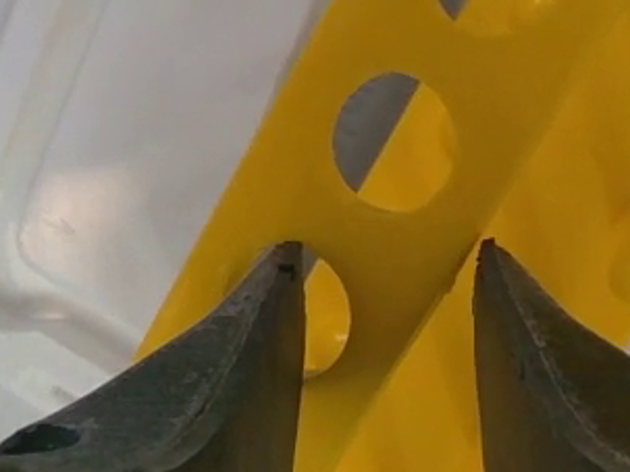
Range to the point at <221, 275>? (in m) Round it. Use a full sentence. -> From the lens, the point at <221, 275> is about 0.15 meters away.
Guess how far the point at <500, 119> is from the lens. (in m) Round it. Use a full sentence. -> From the lens, the point at <500, 119> is about 0.13 meters away.
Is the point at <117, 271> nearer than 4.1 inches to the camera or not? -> no
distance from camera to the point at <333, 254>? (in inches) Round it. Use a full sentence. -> The camera sees the point at <333, 254> at a depth of 6 inches.
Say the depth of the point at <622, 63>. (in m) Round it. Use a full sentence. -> The camera sees the point at <622, 63> at a depth of 0.20 meters.
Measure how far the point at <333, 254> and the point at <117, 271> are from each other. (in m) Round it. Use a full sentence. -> The point at <117, 271> lies at a distance from the point at <333, 254> of about 0.13 meters.
